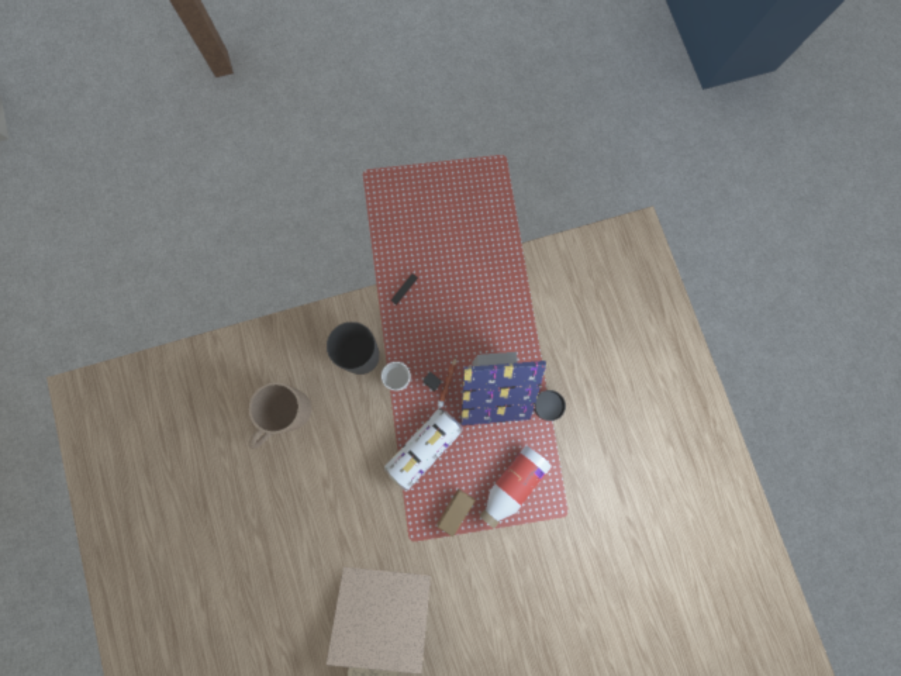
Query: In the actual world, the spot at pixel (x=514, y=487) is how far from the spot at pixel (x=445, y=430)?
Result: 0.140 m.
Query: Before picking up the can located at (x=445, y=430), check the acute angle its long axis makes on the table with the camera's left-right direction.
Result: 47°.
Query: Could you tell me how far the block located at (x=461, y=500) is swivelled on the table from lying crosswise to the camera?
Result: 58°.
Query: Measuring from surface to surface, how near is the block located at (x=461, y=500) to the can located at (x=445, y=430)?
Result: 0.059 m.
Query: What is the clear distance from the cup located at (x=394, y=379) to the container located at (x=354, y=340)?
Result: 0.017 m.
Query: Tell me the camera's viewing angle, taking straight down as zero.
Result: 10°.
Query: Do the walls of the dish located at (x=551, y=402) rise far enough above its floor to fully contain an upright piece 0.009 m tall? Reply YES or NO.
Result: YES.
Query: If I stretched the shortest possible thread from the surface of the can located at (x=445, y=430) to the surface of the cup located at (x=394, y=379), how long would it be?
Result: 0.063 m.
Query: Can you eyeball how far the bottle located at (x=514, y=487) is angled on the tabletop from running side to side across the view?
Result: 50°.
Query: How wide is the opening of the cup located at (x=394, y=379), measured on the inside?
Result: 0.043 m.
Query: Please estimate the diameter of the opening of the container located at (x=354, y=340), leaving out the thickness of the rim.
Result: 0.070 m.
